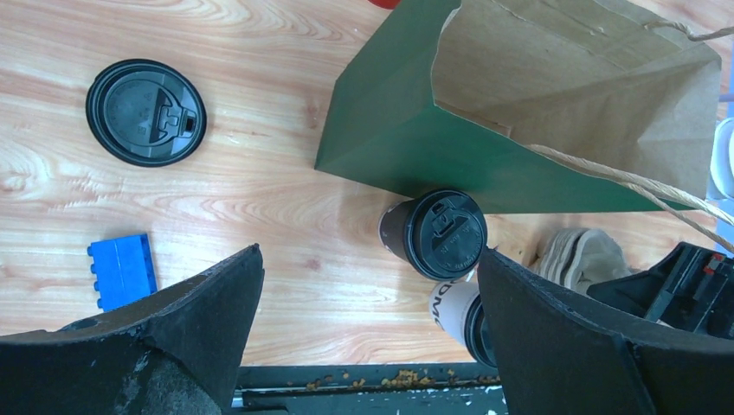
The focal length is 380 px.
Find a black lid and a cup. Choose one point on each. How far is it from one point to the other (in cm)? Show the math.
Black lid: at (146, 114), depth ~ 33.6 cm
Cup: at (432, 225), depth ~ 34.7 cm
Offset across the image ~ 27.8 cm
Depth offset = 34.7 - 33.6 = 1.1 cm
Distance = sqrt(offset across the image**2 + depth offset**2) = sqrt(27.8**2 + 1.1**2) = 27.8 cm
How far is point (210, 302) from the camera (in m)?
0.10
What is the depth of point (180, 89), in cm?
34.1
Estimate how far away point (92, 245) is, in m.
0.33
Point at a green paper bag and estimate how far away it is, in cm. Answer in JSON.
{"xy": [480, 78], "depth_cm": 35.4}
